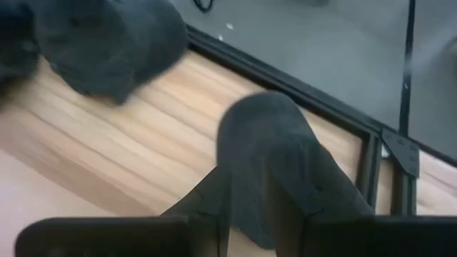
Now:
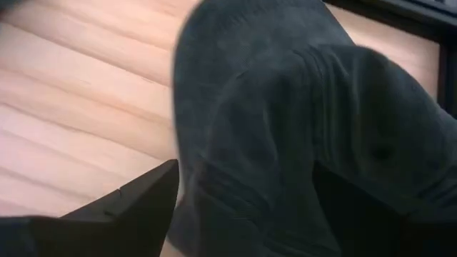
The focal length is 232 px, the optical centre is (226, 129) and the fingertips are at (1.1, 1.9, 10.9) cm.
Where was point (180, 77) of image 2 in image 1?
[222, 139]
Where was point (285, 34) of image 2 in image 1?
[278, 126]
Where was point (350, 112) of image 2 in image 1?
[304, 169]
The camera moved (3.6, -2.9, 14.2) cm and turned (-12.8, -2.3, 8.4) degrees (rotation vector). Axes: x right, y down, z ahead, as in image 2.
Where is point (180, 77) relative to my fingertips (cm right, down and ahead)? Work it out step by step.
Match in image 1: (222, 139)
Lens distortion: small
Corrected for the turn = (222, 139) rotated by (12.8, 2.3, -8.4) degrees = (229, 87)
Shift in x = 229 - 180 = 49 px
Pixels from centre = 229 - 226 = 3 px
Depth = (focal length * move right - pixels from centre * move ahead) / shift = (232 * 3.6 - 3 * 14.2) / 49 = (835.2 - 42.6) / 49 = 792.6 / 49 = 16.2 cm
Right of the camera = (x - centre x) * depth / focal length = (180 - 226) * 16.2 / 232 = -3.2 cm
Down from the camera = (y - centre y) * depth / focal length = (77 - 129) * 16.2 / 232 = -3.6 cm
From the fingertips = (right, down, depth) - fingertips = (-3.2, -3.6, 16.2) - (1.1, 1.9, 10.9) = (-4.3, -5.5, 5.3) cm
If I closed now, would that point be between the fingertips? no
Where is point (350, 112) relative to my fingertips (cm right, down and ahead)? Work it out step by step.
Match in image 1: (304, 169)
Lens distortion: small, but the shift is too small to rely on once the turn is undone
Estimated depth: about 14.1 cm
Right of the camera = (x - centre x) * depth / focal length = (350 - 226) * 14.1 / 232 = 7.5 cm
Down from the camera = (y - centre y) * depth / focal length = (112 - 129) * 14.1 / 232 = -1.0 cm
From the fingertips = (right, down, depth) - fingertips = (7.5, -1.0, 14.1) - (1.1, 1.9, 10.9) = (6.4, -2.9, 3.2) cm
If I closed now, would that point be between the fingertips? no
